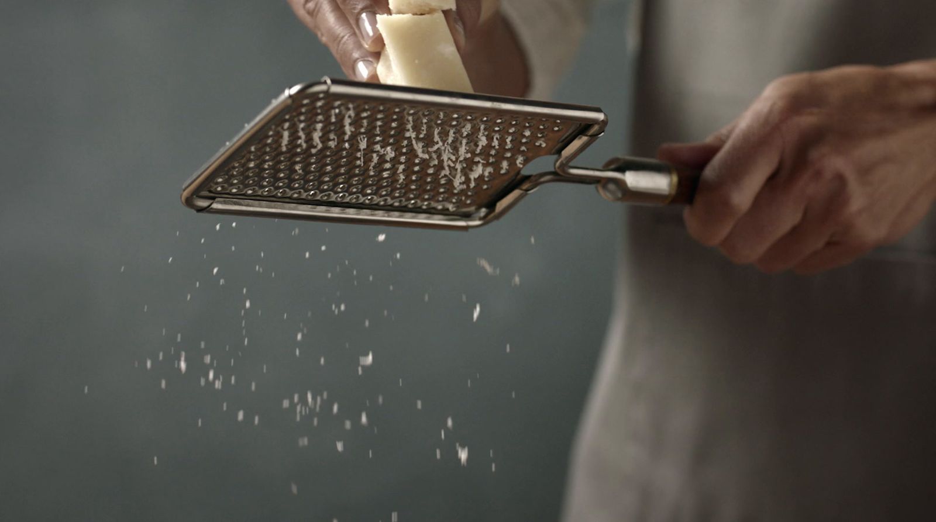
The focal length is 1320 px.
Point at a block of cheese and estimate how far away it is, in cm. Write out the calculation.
Location: (420, 54)
Opposite edges: (377, 21), (472, 90)
Span in the image = √((472 − 377)² + (90 − 21)²) = 117 px
Physical span ≈ 5.5 cm
Depth = focal length × physical span ÷ span in the image = 1320 × 5.5 ÷ 117 = 62.1 cm
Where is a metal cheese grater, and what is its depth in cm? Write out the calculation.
Location: (414, 156)
Opposite edges: (185, 186), (695, 175)
Span in the image = √((695 − 185)² + (186 − 175)²) = 510 px
Physical span ≈ 24.1 cm
Depth = focal length × physical span ÷ span in the image = 1320 × 24.1 ÷ 510 = 62.4 cm
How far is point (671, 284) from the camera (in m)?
0.93
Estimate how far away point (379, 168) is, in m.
0.64
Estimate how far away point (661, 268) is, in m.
0.94
